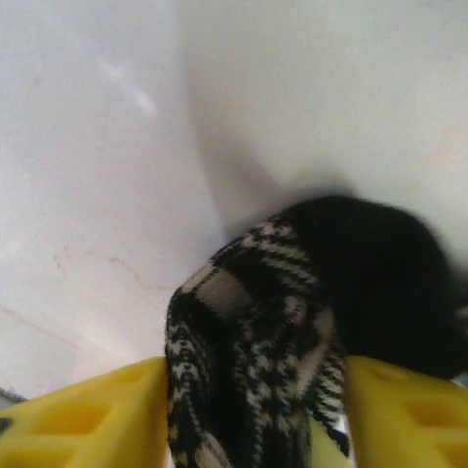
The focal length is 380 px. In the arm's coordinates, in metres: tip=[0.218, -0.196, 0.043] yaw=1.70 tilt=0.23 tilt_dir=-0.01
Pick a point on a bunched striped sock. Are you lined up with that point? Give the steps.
Bunched striped sock: at (260, 293)
Where the gripper would land: (259, 302)
Offset right in the image ≈ 0.000 m
Offset up in the image ≈ 0.019 m
Image right, in the arm's axes = (cos(yaw), sin(yaw)) = (cos(1.70), sin(1.70)) = (-0.129, 0.992)
Image up, in the arm's axes = (-sin(yaw), cos(yaw)) = (-0.992, -0.129)
Move = offset right · image right + offset up · image up = 0.000 · (-0.129, 0.992) + 0.019 · (-0.992, -0.129) = (-0.019, -0.002) m
Target = tip + move = (0.218, -0.196) + (-0.019, -0.002) = (0.199, -0.198) m
Distance to move = √((-0.019)² + (-0.002)²) = 0.019 m
Lined up (within 0.02 m)? 0.019 < 0.02, so yes
